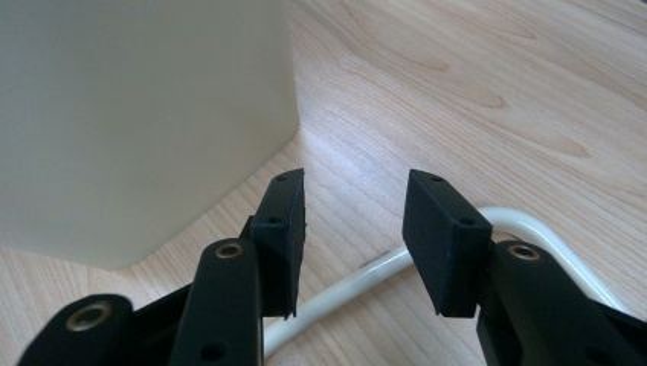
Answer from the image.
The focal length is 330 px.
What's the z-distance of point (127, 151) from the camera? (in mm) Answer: 120 mm
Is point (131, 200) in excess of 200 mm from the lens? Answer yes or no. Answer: no
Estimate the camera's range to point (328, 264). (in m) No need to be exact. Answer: 0.16 m
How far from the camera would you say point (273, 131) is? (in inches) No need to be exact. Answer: 7 in
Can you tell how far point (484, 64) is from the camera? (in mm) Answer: 212 mm
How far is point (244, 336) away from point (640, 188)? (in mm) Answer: 211 mm
